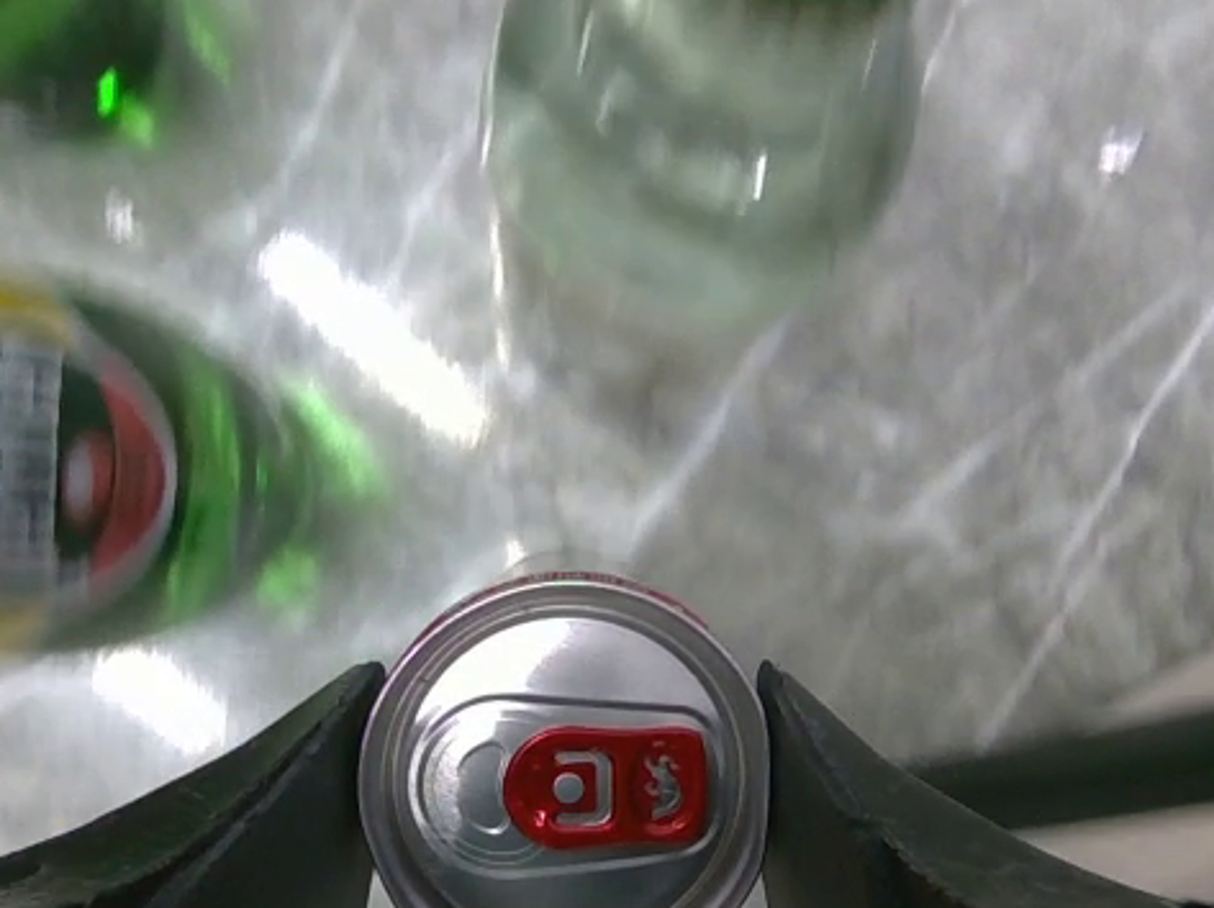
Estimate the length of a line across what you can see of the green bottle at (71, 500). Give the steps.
Real size ~ 5.1 cm
Edges: (71, 298), (71, 647)
Size in the image = 647 - 298 = 349 px
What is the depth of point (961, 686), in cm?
26.9
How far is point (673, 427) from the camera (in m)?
0.257
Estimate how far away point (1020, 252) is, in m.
0.262
